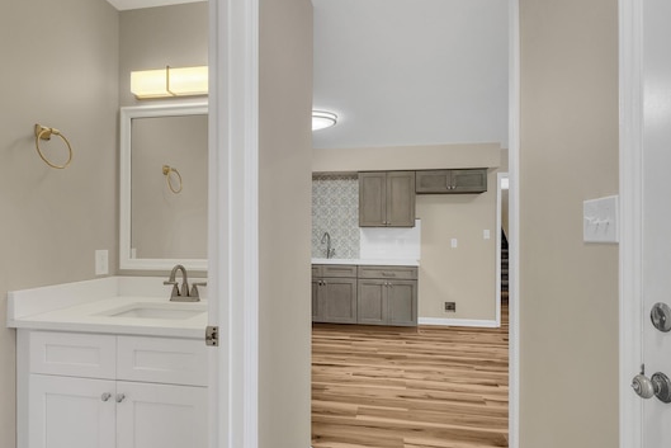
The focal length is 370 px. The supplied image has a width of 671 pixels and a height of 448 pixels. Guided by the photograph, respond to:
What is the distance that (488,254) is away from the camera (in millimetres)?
4950

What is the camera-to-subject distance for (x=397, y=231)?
5195 millimetres

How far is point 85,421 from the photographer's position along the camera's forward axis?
1.37 metres

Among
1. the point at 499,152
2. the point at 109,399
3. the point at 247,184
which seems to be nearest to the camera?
the point at 247,184

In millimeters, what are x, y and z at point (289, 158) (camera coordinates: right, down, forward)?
(-196, -278, 1594)

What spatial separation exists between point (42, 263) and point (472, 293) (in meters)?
4.61

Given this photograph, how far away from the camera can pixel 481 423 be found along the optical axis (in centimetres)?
235

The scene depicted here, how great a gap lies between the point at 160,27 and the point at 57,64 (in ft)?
1.85

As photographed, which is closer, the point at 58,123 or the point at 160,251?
the point at 58,123

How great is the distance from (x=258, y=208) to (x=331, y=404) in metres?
1.94

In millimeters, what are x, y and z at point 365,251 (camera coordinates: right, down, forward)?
(423, 401, 5282)

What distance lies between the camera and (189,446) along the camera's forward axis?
130cm

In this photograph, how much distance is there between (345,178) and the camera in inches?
211

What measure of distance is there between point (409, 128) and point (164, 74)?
2.84 m

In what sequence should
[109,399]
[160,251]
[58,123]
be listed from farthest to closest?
[160,251]
[58,123]
[109,399]

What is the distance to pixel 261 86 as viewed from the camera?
1.23m

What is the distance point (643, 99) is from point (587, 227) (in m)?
0.38

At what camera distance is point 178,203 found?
199cm

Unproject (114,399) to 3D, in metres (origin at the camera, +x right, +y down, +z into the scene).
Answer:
(-0.83, 0.66, 1.36)

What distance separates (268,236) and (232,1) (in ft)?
2.33

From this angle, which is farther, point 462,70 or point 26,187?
point 462,70

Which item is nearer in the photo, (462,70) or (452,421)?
(452,421)

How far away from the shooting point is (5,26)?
1.44 meters
